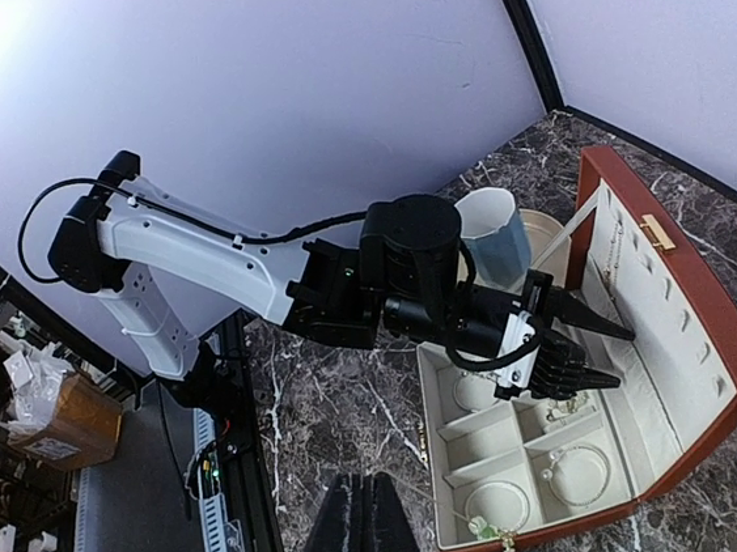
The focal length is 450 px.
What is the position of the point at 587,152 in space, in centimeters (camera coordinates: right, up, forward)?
(17.3, 9.6, 31.6)

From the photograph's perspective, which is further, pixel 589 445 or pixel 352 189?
pixel 352 189

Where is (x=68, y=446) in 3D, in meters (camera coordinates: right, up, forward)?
(-0.578, -0.336, 0.694)

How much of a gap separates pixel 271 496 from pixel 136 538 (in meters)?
0.289

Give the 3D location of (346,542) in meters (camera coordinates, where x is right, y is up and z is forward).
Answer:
(-0.004, -0.048, 0.071)

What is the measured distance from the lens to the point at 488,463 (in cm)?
39.1

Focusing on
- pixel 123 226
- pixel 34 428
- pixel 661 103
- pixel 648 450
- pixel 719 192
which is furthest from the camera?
pixel 34 428

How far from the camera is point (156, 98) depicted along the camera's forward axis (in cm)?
57.9

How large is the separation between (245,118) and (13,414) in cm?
75.0

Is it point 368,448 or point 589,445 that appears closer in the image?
point 589,445

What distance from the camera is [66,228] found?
1.086 ft

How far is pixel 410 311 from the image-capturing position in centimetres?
34.7

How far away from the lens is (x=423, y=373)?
466mm

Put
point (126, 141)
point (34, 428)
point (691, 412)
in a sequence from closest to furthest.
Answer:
point (691, 412), point (126, 141), point (34, 428)

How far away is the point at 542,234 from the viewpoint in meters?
0.562

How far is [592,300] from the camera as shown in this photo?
38.8cm

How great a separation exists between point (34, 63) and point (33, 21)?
0.064 metres

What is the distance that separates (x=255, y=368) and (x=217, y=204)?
0.275 m

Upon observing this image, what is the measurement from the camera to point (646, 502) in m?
0.314

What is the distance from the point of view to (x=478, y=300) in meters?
0.341

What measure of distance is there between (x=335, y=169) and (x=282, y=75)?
185 millimetres

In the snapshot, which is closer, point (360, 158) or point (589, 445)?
point (589, 445)

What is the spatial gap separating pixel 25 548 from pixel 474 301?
1.079 meters
